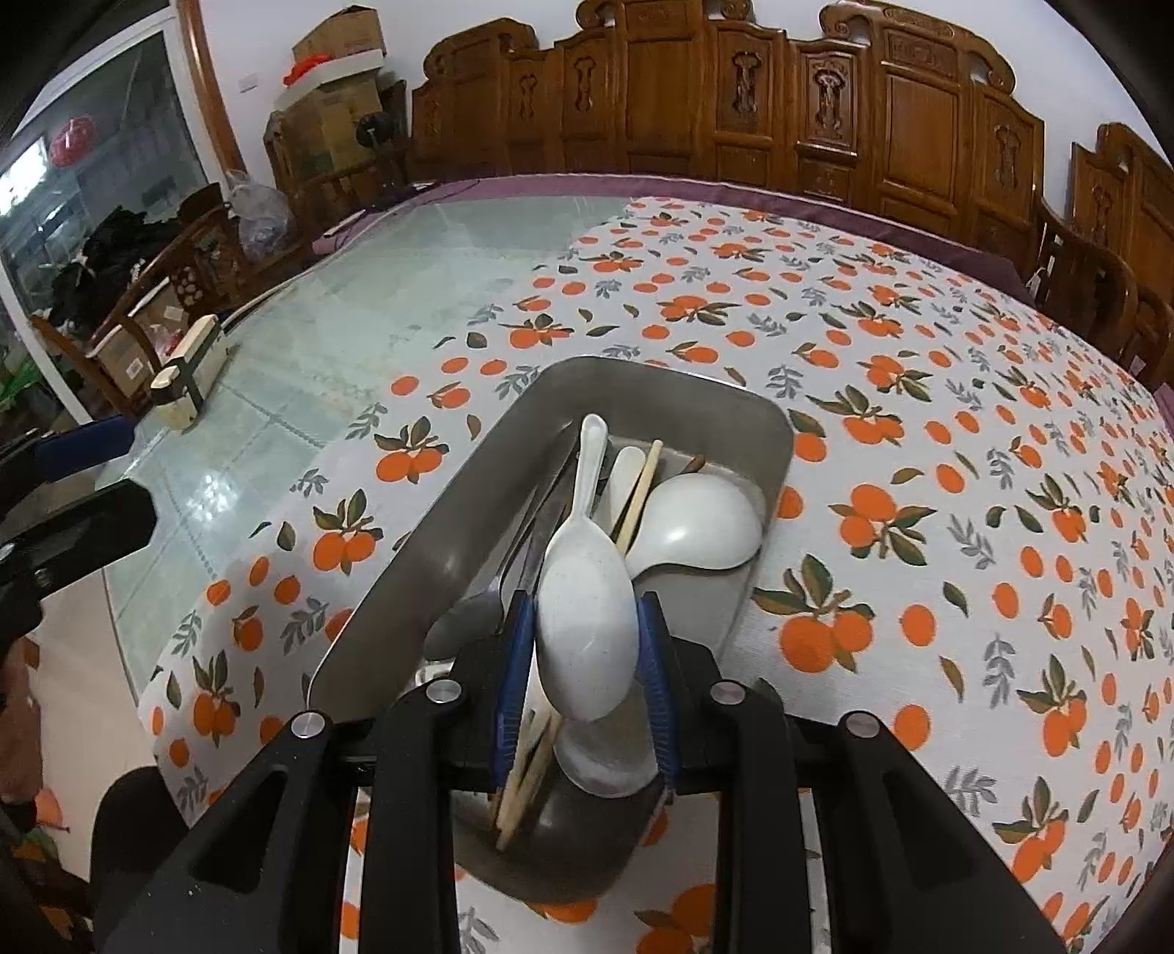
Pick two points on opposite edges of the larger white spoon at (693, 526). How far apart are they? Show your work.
Real size ≈ 4.3 cm
Edge pixels: (690, 474), (697, 569)
Apparent size = √((697 − 690)² + (569 − 474)²) = 95 px
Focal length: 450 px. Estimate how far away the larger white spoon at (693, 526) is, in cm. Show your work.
Distance = focal length × real size ÷ apparent size = 450 × 4.3 ÷ 95 = 20.4 cm
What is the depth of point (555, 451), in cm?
24.5
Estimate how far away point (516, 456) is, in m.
0.214
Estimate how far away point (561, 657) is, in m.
0.107
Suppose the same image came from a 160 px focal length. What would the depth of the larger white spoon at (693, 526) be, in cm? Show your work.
Distance = focal length × real size ÷ apparent size = 160 × 4.3 ÷ 95 = 7.2 cm
